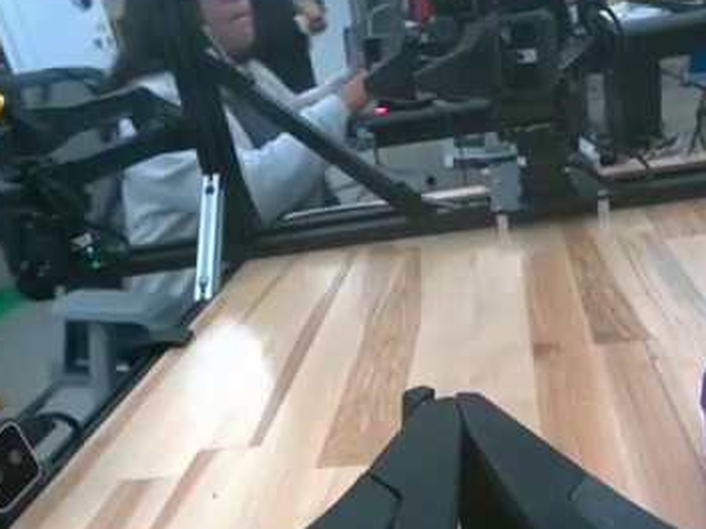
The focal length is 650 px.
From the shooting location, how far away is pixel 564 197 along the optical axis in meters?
0.68

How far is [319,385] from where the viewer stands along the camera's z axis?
461 millimetres

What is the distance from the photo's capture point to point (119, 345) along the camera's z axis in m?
0.56

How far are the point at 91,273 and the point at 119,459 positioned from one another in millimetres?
409

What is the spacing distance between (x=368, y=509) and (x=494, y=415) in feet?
0.11

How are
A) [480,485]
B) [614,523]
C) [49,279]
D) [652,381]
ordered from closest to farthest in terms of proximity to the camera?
[614,523], [480,485], [652,381], [49,279]

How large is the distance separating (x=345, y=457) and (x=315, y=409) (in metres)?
0.06

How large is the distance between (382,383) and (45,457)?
0.774 ft

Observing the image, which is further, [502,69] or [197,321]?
[197,321]

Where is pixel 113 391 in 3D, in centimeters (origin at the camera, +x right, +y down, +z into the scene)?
(-18.6, 9.9, 51.1)

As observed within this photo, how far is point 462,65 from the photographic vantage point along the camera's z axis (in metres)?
0.52

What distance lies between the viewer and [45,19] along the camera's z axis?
142.48 inches

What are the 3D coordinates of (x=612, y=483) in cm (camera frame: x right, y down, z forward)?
(12.8, 10.8, 30.8)

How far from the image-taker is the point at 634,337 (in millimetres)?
429

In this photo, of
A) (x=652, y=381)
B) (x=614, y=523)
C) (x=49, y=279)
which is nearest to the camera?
(x=614, y=523)

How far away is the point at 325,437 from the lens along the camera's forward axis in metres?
0.40

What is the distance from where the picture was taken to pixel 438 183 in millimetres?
745

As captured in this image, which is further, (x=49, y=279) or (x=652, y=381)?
(x=49, y=279)

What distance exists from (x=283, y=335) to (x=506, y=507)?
0.49 m

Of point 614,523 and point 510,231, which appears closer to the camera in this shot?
point 614,523

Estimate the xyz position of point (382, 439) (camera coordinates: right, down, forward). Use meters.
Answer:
(0.018, 0.106, 0.385)

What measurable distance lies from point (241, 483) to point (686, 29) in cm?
100.6

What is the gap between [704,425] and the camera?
13.12 inches
